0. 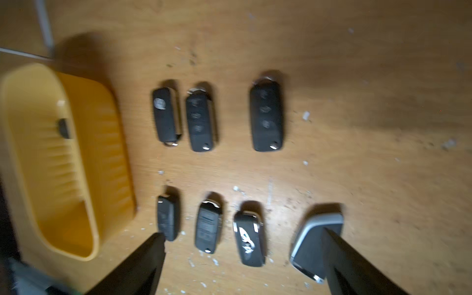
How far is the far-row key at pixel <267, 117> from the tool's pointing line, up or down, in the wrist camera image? In the gripper frame, the far-row key at pixel <267, 117>'s up/down displacement from the approach line is 0.040 m up.
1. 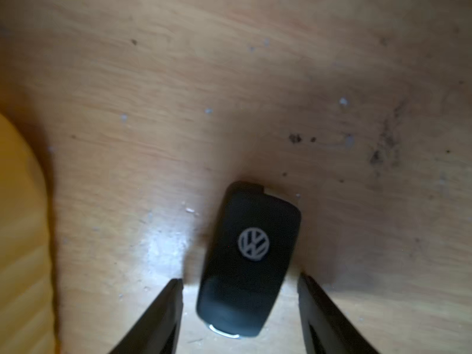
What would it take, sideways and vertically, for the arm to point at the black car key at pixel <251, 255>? The in-plane displacement between the gripper axis and the black car key at pixel <251, 255> amounts to 0.006 m to the right and 0.027 m up.
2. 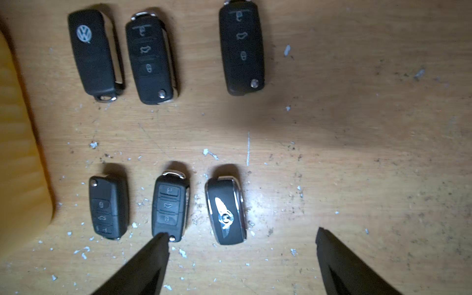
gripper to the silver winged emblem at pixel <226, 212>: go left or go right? The lateral correction needed for the silver winged emblem at pixel <226, 212> is to the left.
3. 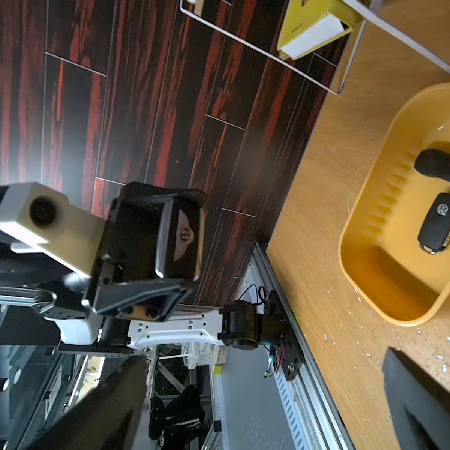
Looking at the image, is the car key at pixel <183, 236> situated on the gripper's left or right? Aligning the TCP with the car key at pixel <183, 236> requires a shift to the left.
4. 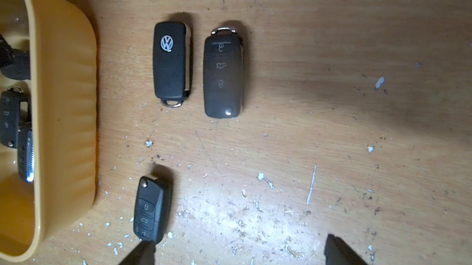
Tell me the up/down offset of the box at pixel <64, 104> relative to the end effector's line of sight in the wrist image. The TCP, moving up or down in the tool frame to center on the box at pixel <64, 104>, needs to go 0.019 m up.
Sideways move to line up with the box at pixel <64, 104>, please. The left-right offset of the box at pixel <64, 104> with respect to the end effector is 0.156 m to the left.
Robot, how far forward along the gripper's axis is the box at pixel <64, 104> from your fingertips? The fingertips would come level with the box at pixel <64, 104> after a forward move of 0.118 m.
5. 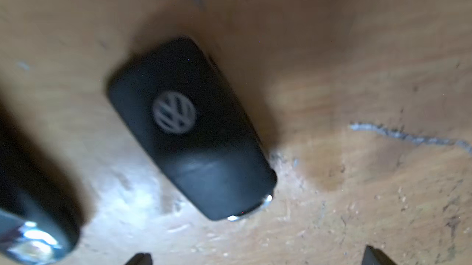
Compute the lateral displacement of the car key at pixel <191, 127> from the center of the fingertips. The lateral shift required before the jaws line up with the car key at pixel <191, 127> is 0.019 m to the left.
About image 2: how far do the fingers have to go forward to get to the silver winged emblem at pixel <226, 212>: The gripper's remaining advance to be level with the silver winged emblem at pixel <226, 212> is 0.047 m.
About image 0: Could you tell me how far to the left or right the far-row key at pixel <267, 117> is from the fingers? Lining my fingers up with the far-row key at pixel <267, 117> takes a sideways move of 0.026 m to the right.
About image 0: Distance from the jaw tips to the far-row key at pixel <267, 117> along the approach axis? Counting only the direction the gripper points, the far-row key at pixel <267, 117> is ahead of the jaw tips by 0.092 m.
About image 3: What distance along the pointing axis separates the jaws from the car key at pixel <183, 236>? Along where the gripper points, the separation between its tips and the car key at pixel <183, 236> is 0.110 m.
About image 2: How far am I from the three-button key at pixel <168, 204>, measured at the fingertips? Straight-line range from the fingertips to the three-button key at pixel <168, 204>: 0.090 m.
